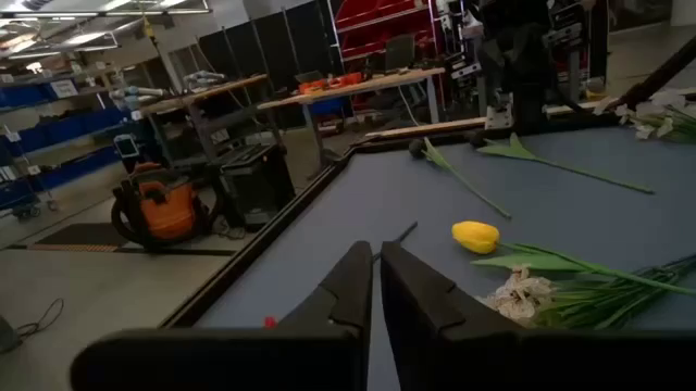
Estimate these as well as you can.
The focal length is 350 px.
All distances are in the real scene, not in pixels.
Operator: How far from pixel 73,135 is pixel 434,117? A rough figure will do. Say it as you would aloud.
Robot: Four hundred fifty-seven centimetres.
Operator: Which is at a greater distance from the camera, pixel 324,254 or pixel 374,29?
Robot: Pixel 374,29.
Operator: In terms of distance to the camera, which is greater: pixel 434,117 or pixel 449,174?
Robot: Pixel 434,117.
Operator: Which is the closer of the two, pixel 443,169 or pixel 73,135?
Robot: Pixel 443,169.
Operator: Estimate the camera's range to pixel 143,155. A rough figure will do. Say it as you would aloud.
Robot: Four hundred one centimetres.
